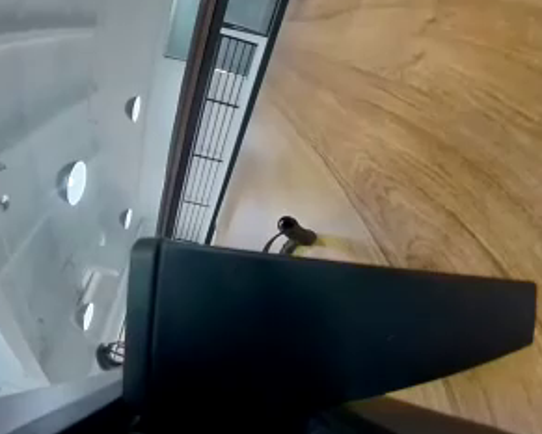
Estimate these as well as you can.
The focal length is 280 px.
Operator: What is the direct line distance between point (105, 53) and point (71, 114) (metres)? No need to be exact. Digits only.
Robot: 1.58
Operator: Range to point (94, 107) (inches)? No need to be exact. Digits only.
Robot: 187
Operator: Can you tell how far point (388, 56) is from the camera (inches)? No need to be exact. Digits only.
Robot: 10
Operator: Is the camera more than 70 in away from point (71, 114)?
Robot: yes
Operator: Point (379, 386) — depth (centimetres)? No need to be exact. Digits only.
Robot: 8
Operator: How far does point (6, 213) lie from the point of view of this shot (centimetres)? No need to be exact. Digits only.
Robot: 274
